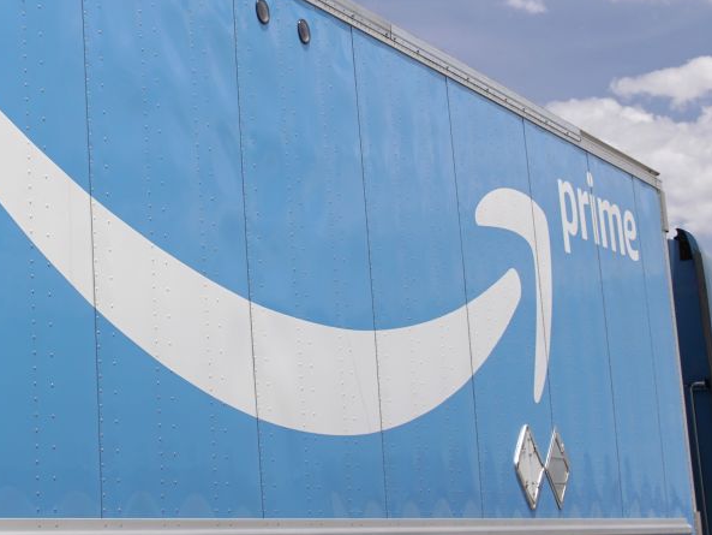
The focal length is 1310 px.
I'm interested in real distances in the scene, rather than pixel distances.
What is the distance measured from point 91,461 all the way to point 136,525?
1.09ft

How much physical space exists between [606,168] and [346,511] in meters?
4.72

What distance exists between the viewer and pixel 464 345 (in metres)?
7.45

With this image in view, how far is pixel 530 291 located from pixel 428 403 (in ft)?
5.47

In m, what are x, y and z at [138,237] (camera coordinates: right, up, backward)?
(-0.85, 0.12, -5.08)

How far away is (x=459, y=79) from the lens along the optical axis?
7.98m

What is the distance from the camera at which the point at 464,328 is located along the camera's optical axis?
7.48 m

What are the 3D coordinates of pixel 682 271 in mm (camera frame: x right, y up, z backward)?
(2686, -33, -11291)

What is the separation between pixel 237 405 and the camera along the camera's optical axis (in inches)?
217

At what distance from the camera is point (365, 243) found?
6653mm

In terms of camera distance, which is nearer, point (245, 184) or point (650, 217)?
point (245, 184)

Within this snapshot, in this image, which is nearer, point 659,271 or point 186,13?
point 186,13

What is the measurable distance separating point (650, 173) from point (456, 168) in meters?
3.61

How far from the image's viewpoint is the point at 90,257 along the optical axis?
15.7 feet

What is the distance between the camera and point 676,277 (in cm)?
1132

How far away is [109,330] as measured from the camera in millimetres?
4840

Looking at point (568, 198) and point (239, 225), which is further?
point (568, 198)

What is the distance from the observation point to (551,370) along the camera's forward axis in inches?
334

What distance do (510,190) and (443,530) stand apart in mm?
2439

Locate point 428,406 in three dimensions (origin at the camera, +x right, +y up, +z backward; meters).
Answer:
(0.37, -0.73, -6.98)

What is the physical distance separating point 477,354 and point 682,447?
3.34 meters
